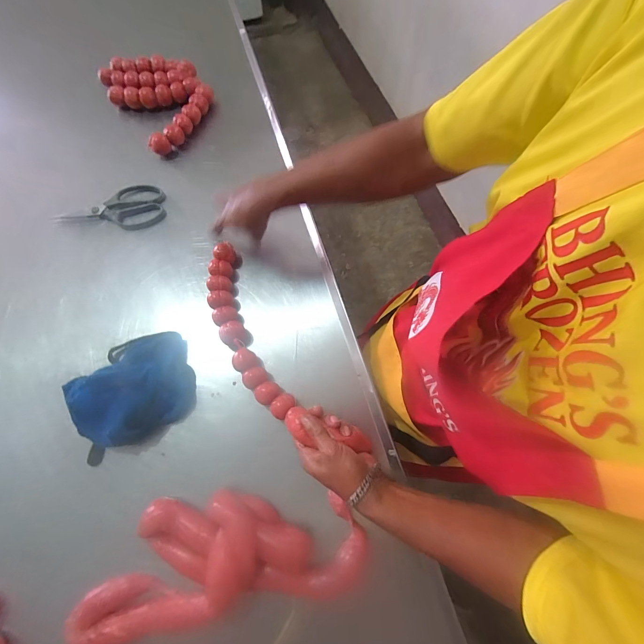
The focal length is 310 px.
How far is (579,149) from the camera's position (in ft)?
0.62

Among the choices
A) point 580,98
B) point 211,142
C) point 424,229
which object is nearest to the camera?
point 580,98

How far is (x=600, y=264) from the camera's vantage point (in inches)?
6.85

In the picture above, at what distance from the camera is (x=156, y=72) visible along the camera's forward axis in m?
0.65

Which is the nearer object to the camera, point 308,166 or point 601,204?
point 601,204

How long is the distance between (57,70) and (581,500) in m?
2.27

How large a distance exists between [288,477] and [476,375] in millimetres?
309

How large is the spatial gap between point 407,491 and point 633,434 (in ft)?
0.84

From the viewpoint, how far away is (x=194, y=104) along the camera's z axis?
642mm

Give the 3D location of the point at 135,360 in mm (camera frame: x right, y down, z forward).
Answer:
(-277, 57, 456)

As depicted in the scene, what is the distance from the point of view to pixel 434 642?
459 mm

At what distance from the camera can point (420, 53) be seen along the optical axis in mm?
1201

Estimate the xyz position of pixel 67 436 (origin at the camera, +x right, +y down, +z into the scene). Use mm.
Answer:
(-382, 171, 459)

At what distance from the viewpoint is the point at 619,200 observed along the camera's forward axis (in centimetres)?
16.4

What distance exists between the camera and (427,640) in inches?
18.28

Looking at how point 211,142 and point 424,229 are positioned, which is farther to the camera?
point 424,229

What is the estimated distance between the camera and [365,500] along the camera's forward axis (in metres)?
0.36

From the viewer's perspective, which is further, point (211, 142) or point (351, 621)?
point (211, 142)

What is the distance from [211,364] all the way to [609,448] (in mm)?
464

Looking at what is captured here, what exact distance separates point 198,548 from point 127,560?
104 mm

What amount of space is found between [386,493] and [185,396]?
1.034ft

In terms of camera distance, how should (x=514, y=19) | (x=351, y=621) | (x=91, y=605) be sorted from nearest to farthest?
(x=91, y=605)
(x=351, y=621)
(x=514, y=19)

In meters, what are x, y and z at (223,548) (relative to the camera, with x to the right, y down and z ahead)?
(-0.118, 0.271, 0.368)
